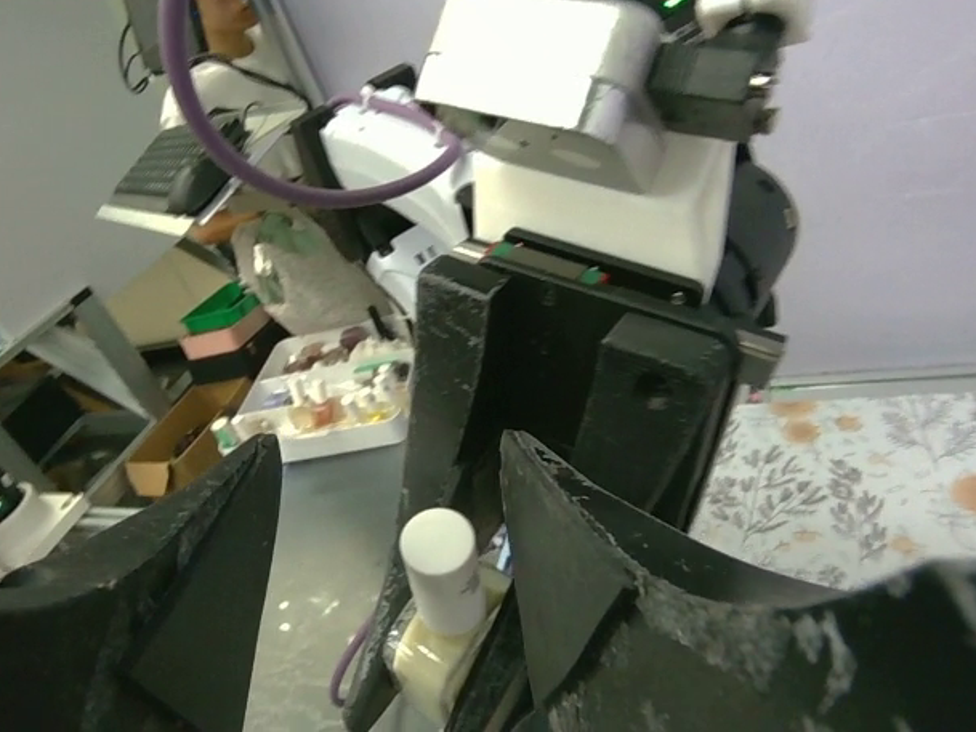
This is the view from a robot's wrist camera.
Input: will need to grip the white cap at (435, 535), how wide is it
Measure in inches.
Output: 0.6 inches.
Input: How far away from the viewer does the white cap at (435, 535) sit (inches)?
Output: 5.7 inches.
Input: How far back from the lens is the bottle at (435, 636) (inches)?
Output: 6.4 inches.
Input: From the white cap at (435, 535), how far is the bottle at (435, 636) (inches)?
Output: 1.3 inches.
